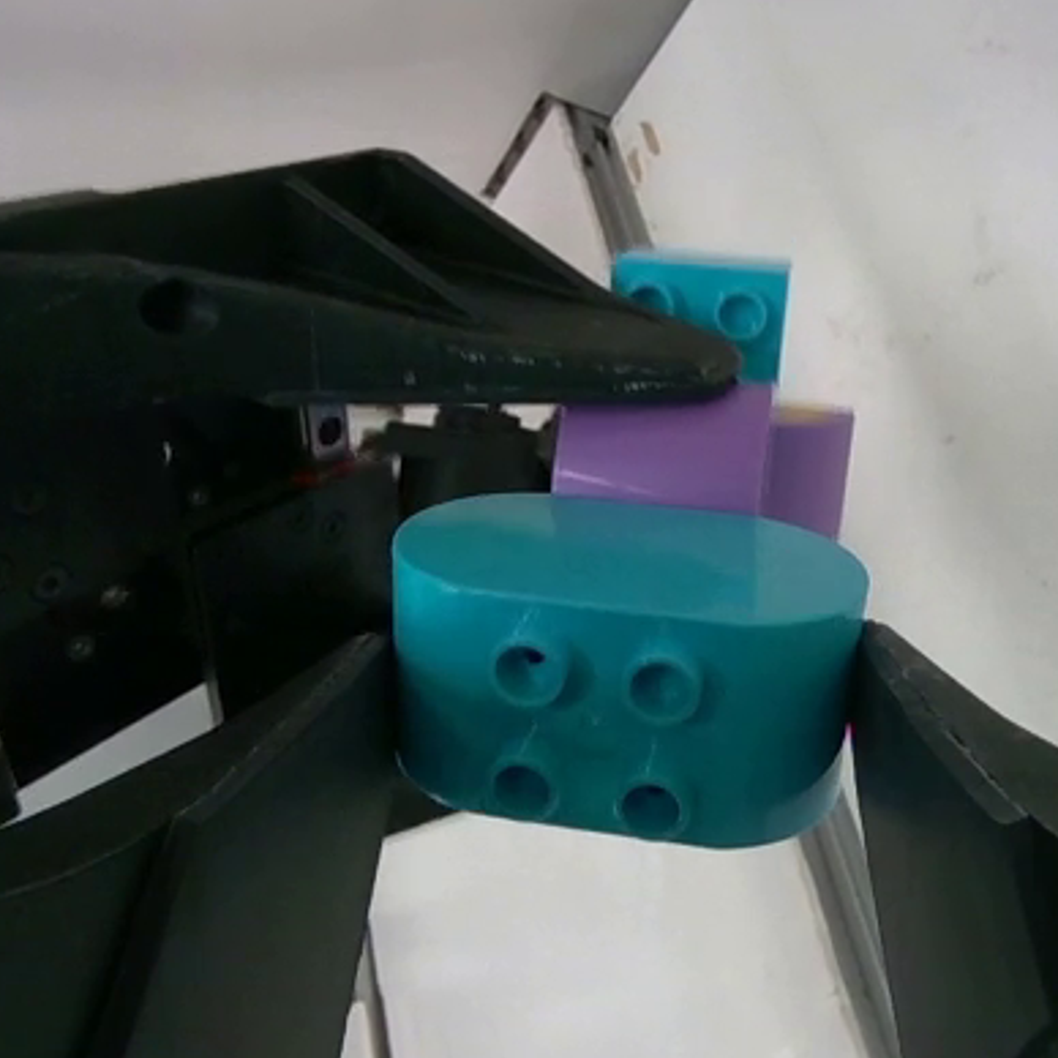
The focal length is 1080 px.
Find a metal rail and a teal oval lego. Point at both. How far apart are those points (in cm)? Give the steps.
Metal rail: pixel (593, 162), depth ≈ 67.2 cm
Teal oval lego: pixel (625, 672), depth ≈ 12.5 cm
Offset in the image plane ≈ 24.0 cm
Depth offset = 67.2 − 12.5 = 54.7 cm
Total distance = √(offset in the image plane² + depth offset²) = √(24.0² + 54.7²) = 59.7 cm
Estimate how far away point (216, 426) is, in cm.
19.2
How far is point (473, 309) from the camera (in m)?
0.160
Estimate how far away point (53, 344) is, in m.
0.134
